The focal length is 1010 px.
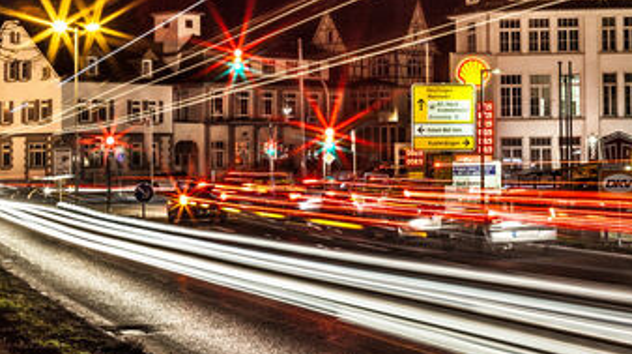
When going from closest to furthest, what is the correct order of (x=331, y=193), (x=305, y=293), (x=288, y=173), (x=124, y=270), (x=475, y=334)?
(x=475, y=334), (x=305, y=293), (x=124, y=270), (x=331, y=193), (x=288, y=173)

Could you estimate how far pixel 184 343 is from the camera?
12125 millimetres

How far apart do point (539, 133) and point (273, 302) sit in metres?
53.4

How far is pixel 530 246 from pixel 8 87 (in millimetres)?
56452

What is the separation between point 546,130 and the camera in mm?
66299

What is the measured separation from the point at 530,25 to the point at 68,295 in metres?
54.4

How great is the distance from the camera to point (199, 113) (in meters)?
77.3

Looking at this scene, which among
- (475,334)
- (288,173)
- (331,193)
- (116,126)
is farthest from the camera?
(116,126)

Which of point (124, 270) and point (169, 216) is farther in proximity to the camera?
point (169, 216)

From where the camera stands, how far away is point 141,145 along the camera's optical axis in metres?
74.5

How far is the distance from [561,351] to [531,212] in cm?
2152

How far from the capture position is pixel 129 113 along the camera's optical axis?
244 ft

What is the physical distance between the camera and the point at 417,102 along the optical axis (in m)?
31.4

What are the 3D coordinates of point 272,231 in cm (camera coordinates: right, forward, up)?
(-137, 3142, -168)

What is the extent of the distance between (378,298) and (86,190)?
149 feet

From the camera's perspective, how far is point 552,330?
12471mm

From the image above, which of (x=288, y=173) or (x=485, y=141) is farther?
(x=288, y=173)

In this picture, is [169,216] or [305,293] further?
[169,216]

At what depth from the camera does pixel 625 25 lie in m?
65.4

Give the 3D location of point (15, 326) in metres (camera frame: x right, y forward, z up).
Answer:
(-3.72, 12.58, -1.85)

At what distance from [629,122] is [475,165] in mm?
37579

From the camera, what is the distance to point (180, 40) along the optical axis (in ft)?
259

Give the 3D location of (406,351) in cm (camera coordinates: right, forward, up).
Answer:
(102, 1136, -195)
